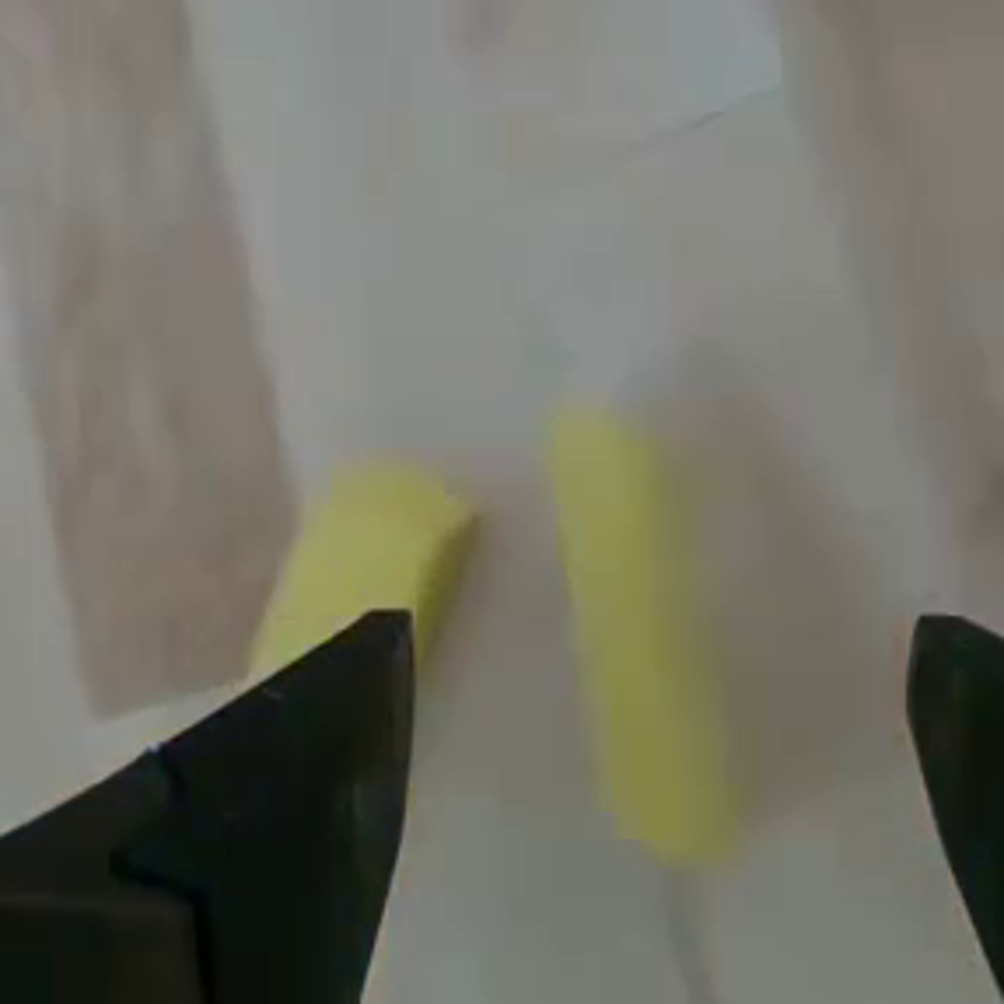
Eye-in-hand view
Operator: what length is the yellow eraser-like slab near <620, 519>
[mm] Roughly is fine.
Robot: The longest side of the yellow eraser-like slab near <620, 519> is approximately 60 mm.
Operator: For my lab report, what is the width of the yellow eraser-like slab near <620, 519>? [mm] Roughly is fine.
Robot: The yellow eraser-like slab near <620, 519> is roughly 18 mm across.
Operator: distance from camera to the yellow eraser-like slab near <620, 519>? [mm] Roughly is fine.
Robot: Along the camera's viewing axis, the yellow eraser-like slab near <620, 519> is 153 mm out.
